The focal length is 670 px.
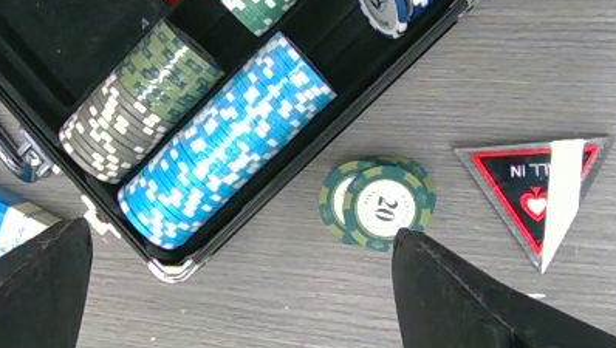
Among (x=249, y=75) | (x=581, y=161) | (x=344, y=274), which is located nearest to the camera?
(x=249, y=75)

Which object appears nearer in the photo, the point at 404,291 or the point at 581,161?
the point at 404,291

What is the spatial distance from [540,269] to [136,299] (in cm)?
20.7

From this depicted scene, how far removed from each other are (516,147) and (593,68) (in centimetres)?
5.0

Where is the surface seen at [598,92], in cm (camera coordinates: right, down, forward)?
(13.3, -3.8, 32.0)

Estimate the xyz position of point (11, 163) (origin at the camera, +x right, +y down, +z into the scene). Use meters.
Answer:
(-0.163, -0.006, 0.354)

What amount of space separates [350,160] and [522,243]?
0.090m

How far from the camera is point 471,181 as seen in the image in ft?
1.086

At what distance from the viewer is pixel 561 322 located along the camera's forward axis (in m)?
0.095

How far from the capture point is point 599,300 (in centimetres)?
32.8

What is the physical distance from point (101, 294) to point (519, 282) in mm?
218

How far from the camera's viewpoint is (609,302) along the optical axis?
327 millimetres

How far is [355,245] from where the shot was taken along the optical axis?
0.322 metres

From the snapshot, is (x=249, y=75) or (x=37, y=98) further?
(x=37, y=98)

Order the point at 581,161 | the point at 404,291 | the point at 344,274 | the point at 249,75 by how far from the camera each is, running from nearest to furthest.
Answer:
the point at 404,291 → the point at 249,75 → the point at 581,161 → the point at 344,274

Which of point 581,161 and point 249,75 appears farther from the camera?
point 581,161

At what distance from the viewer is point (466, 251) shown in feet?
1.097

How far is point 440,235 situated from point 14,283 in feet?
0.850

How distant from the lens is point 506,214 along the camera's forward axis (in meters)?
0.326

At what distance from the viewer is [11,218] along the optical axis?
34.2 centimetres

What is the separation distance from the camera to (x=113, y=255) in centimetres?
35.9

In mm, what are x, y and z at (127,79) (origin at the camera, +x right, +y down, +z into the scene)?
(-83, -43, 302)

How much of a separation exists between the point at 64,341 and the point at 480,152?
0.239 metres
